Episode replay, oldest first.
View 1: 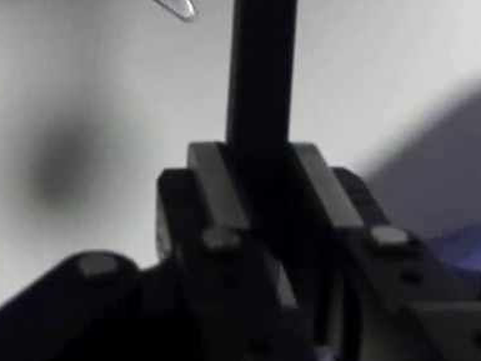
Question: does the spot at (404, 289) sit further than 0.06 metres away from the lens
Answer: yes

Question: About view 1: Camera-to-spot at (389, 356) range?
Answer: roughly 0.115 metres

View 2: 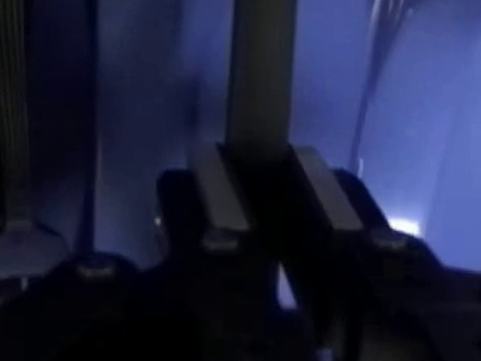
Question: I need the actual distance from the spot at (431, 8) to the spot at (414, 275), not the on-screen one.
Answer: roughly 0.098 metres

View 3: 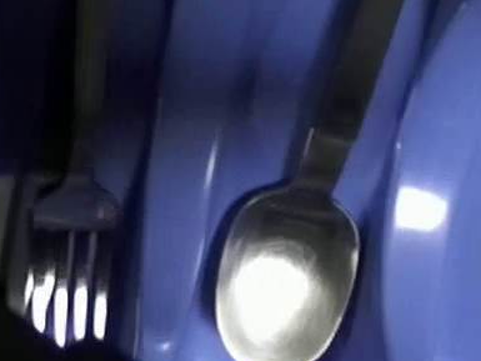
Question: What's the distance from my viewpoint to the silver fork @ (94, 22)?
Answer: roughly 0.227 metres

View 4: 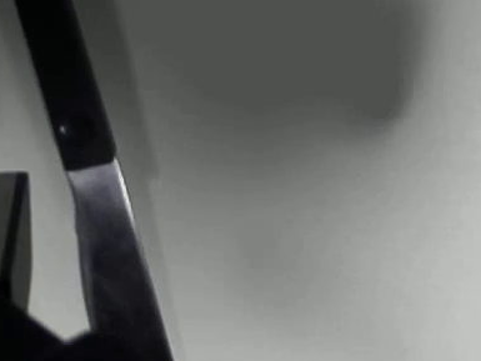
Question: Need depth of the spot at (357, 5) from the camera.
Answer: roughly 0.183 metres

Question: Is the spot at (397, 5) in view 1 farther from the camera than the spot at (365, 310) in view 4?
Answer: yes

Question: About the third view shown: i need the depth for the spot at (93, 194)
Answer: roughly 0.259 metres

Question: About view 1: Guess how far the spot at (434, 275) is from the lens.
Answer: roughly 0.125 metres

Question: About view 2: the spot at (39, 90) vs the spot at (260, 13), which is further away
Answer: the spot at (39, 90)

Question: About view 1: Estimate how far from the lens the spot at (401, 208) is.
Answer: roughly 0.299 metres

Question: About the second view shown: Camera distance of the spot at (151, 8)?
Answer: roughly 0.202 metres

